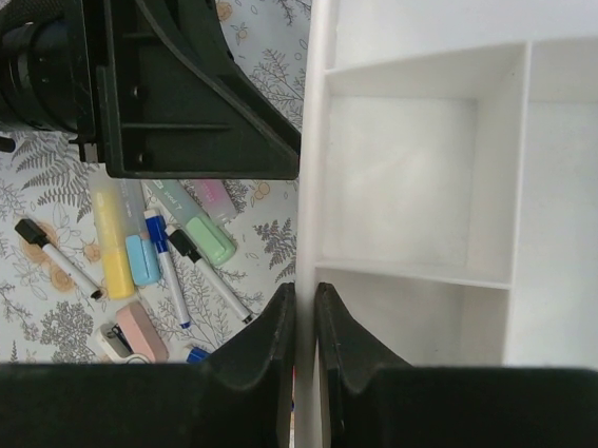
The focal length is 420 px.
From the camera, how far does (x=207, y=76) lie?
0.186 metres

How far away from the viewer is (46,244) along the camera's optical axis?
0.398m

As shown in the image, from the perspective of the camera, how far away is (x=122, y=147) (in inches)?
7.50

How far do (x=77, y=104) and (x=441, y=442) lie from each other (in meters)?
0.210

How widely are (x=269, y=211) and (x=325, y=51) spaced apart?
23.8 cm

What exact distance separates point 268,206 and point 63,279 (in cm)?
21.3

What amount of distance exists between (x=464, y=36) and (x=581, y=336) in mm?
126

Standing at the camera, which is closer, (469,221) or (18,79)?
(469,221)

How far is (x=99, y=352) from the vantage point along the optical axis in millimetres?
393

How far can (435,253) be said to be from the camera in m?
0.154

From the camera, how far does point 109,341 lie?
0.365m

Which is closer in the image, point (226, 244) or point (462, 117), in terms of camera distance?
point (462, 117)

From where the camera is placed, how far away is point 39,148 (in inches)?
16.03

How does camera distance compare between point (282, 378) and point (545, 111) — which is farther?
point (545, 111)

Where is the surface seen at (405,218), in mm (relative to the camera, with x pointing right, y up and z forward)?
(40, 2, 154)

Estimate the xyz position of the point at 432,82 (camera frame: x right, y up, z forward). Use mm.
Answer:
(46, 48, 141)

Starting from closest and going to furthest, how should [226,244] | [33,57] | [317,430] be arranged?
[317,430] → [33,57] → [226,244]

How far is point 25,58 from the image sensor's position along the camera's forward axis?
0.209 metres

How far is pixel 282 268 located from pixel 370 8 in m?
0.248

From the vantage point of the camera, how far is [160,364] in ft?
0.113

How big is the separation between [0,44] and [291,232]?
0.230 meters

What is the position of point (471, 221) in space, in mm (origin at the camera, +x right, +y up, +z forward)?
(63, 1, 150)

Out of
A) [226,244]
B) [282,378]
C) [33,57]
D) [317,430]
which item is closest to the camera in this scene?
[282,378]
